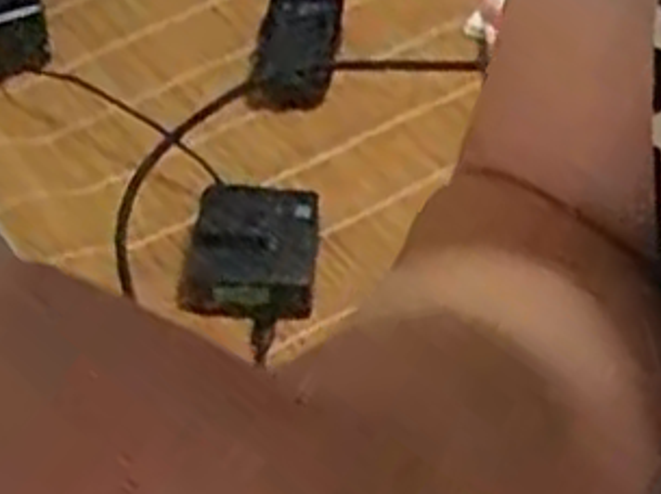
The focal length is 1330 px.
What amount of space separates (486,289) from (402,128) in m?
0.577

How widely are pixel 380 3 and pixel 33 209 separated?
0.301 metres

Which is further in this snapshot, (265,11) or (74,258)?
(265,11)

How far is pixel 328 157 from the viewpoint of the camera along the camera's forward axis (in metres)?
0.843

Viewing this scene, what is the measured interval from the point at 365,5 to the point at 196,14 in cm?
11.8

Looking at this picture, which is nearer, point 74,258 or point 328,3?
point 74,258

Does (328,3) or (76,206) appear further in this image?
(328,3)

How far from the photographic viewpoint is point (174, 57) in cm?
91.0

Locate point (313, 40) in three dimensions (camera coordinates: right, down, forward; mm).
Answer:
(-13, -139, 912)

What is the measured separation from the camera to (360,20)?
933 mm

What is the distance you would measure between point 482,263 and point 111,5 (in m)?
0.696

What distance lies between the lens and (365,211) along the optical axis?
2.679 ft

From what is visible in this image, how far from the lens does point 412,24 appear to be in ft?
3.128

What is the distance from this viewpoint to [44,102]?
0.875m

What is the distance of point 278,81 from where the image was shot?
0.894 m

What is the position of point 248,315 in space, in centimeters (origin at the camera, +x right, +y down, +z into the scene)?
(-4.7, 3.9, 74.9)

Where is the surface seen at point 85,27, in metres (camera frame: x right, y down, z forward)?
(-0.167, -0.149, 0.905)

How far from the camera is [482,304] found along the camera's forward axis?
28.6cm

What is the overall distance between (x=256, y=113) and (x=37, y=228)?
17.5 cm

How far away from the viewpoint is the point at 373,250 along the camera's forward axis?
2.648ft

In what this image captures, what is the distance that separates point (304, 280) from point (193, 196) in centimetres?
9.7
